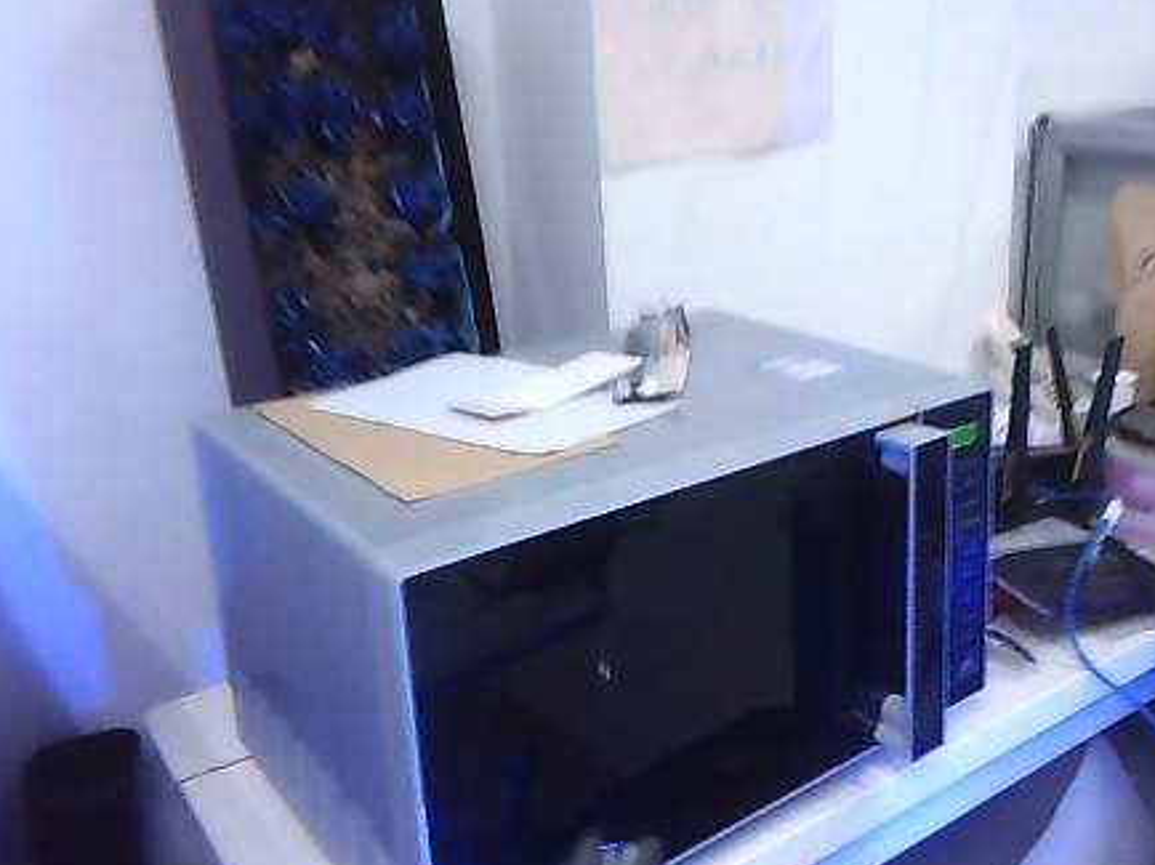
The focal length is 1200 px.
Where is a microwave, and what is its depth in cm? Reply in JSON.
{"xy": [640, 637], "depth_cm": 68.9}
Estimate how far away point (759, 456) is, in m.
0.72
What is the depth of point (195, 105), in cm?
103.3
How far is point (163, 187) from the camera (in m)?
1.07
